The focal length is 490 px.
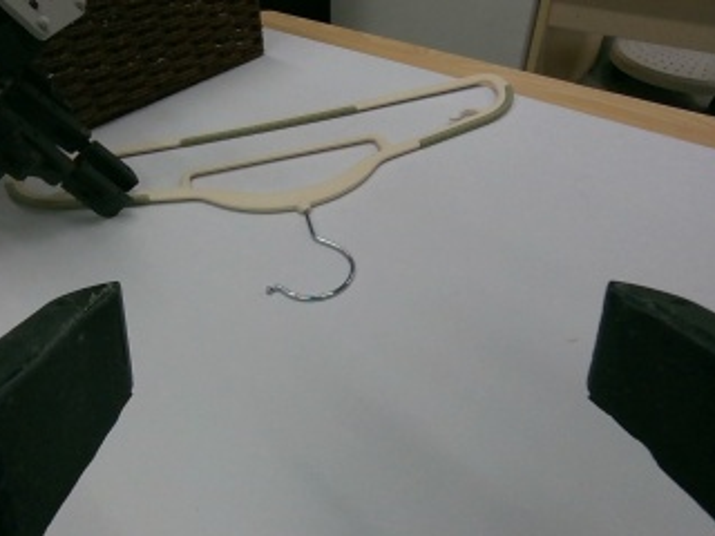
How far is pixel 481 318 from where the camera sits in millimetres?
252

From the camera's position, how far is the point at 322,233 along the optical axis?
30.0cm

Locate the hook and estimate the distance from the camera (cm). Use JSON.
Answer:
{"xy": [351, 271], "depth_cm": 27.6}

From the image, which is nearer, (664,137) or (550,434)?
(550,434)

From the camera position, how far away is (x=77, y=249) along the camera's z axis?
0.293 metres

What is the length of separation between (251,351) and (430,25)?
1.559m

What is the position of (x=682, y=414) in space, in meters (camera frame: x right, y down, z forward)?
(0.050, 0.023, 0.079)

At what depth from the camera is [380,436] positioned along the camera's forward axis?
0.673ft

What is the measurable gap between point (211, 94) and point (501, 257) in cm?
31.8

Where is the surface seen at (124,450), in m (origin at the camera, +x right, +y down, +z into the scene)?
(-0.100, 0.078, 0.198)

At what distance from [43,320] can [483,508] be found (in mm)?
169

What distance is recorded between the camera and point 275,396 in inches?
8.61

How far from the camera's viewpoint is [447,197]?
1.068 ft

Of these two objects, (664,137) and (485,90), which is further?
(485,90)

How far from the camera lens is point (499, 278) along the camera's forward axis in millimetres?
271

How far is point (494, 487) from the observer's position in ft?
0.624

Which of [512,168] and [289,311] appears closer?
[289,311]

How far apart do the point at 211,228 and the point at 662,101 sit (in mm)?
1864
